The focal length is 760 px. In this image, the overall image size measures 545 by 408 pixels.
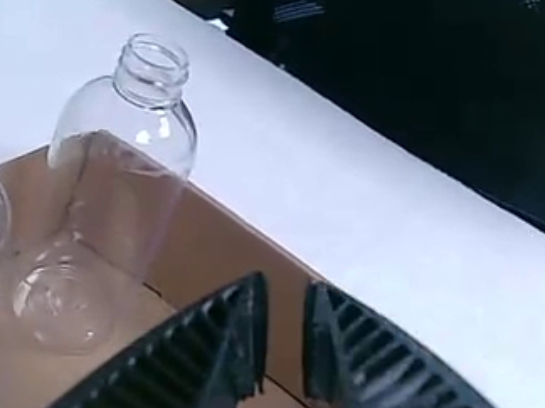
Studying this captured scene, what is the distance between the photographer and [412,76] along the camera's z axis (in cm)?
59.9

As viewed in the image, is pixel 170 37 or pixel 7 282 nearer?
pixel 7 282

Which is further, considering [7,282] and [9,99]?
[9,99]

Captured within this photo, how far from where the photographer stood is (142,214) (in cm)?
22.6

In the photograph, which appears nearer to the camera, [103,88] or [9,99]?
[103,88]

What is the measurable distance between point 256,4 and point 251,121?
0.676ft

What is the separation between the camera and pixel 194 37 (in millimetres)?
522

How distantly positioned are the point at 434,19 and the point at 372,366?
0.502 meters

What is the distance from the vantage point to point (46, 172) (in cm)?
25.7

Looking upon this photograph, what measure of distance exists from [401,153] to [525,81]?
0.132 m

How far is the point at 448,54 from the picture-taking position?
1.896ft

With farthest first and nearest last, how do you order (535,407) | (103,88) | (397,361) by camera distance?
1. (535,407)
2. (103,88)
3. (397,361)

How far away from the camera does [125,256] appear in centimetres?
23.7

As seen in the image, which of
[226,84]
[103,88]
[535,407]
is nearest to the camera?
[103,88]

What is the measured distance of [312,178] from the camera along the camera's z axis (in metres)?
0.433

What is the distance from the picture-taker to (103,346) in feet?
0.897

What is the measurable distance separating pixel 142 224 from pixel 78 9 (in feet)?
0.990

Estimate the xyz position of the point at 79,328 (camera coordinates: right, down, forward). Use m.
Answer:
(-0.065, 0.042, 0.260)

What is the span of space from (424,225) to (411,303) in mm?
79

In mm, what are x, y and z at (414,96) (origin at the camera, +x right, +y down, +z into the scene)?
(114, -86, 606)

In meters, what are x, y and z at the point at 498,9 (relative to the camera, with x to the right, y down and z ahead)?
(0.164, -0.142, 0.545)

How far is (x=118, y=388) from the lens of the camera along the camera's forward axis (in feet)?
0.341

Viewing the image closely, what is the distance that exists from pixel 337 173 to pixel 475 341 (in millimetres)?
131
